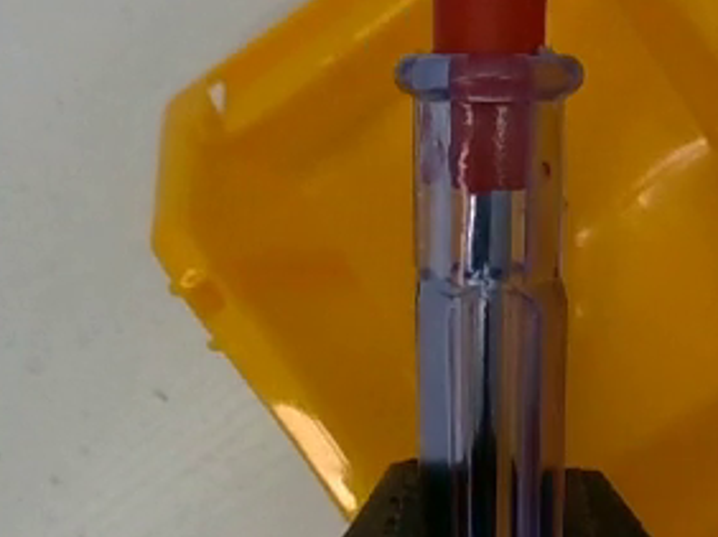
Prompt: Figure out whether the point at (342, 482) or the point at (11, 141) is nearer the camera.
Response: The point at (342, 482)

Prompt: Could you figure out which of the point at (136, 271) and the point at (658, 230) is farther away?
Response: The point at (136, 271)

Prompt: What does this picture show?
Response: It shows a close view of a clear tube-like piece with a red end, over a glossy yellow-orange object on a pale surface.

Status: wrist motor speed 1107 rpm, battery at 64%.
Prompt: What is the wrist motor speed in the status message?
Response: 1107 rpm

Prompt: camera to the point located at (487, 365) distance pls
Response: About 5.1 inches

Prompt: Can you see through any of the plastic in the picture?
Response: Yes, the tube-like piece is clear.

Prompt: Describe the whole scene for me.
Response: A clear, tube-like plastic piece with a red part at its top end is seen in front of a shiny yellow-orange object with angled edges. The yellow-orange object rests on a pale surface with a few small dark marks. Dark parts, probably the gripper's, show at the bottom edge on either side of the clear piece.

